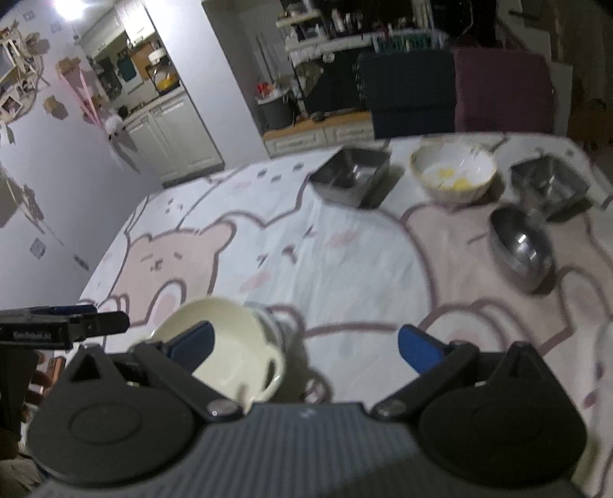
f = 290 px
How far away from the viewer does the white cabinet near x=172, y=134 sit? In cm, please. 227.4 centimeters
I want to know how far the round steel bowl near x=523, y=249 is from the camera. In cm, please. 29.9 centimeters
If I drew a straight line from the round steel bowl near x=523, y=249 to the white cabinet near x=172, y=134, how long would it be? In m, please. 2.768 meters
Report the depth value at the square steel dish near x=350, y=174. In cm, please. 52.5 centimeters
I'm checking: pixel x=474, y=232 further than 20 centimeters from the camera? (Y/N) Y
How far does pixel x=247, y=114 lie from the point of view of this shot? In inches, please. 79.9 inches
